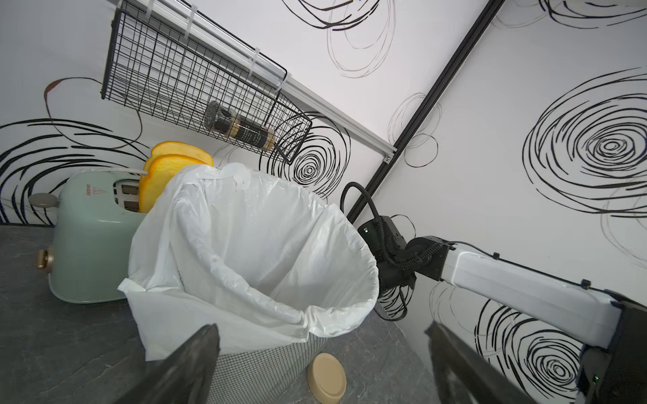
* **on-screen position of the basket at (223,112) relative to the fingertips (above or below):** above
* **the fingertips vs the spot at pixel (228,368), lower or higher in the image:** higher
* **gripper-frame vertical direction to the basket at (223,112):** up
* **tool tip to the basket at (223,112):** 33 centimetres
